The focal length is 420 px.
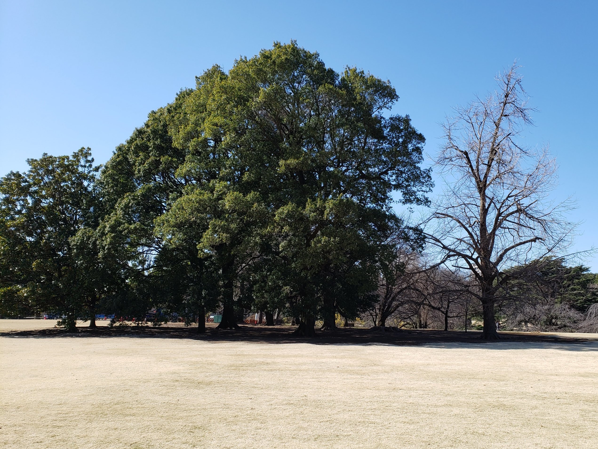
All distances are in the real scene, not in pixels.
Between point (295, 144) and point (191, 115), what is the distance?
21.0ft

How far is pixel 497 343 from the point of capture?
1925 centimetres

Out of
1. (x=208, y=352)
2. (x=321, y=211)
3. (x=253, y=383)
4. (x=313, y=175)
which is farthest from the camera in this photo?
(x=313, y=175)

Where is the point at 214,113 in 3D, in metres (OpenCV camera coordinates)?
(-4.47, -5.82, 22.08)

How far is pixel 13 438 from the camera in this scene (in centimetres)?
469

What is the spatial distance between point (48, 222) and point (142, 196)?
6.24 metres

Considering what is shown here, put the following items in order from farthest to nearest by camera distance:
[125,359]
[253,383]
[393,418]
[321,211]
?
[321,211]
[125,359]
[253,383]
[393,418]

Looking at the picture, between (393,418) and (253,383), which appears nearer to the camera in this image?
(393,418)

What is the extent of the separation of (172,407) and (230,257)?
1650cm

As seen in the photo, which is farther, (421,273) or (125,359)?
(421,273)

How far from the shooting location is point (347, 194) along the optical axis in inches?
880

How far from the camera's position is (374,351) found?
14.9 metres

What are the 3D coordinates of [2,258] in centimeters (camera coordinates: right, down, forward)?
(-1634, 190, 2314)

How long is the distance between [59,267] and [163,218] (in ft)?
26.7

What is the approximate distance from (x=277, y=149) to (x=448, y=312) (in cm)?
2053

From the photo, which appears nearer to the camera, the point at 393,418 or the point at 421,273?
the point at 393,418

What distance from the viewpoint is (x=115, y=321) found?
24781 millimetres

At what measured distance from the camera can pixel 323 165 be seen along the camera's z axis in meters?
21.4

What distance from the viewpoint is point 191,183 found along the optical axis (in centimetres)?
2422

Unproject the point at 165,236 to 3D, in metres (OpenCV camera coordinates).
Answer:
(-6.78, 0.62, 21.36)

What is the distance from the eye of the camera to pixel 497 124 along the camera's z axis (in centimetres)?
2317

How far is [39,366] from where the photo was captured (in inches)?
395

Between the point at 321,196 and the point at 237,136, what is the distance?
544 cm
